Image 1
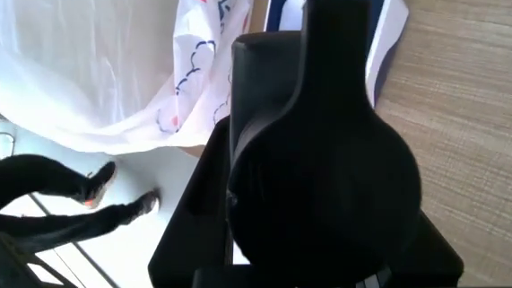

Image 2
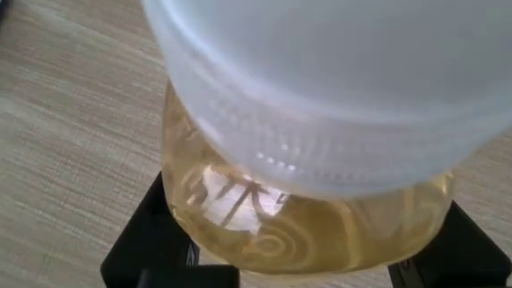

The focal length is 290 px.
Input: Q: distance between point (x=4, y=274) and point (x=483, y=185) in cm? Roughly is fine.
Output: 32
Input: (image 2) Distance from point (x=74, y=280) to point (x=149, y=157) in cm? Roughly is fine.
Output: 9
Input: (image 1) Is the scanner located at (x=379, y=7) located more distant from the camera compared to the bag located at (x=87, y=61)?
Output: No
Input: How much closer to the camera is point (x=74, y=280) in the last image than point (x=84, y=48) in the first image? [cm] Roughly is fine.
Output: 13
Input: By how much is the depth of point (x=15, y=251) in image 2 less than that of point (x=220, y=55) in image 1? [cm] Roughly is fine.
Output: 8
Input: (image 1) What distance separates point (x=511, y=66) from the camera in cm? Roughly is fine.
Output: 19
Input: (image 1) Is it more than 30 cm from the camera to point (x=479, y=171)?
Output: No
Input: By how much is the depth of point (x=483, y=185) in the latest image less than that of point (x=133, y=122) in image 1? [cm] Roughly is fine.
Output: 9
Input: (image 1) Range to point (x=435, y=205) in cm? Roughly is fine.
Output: 22
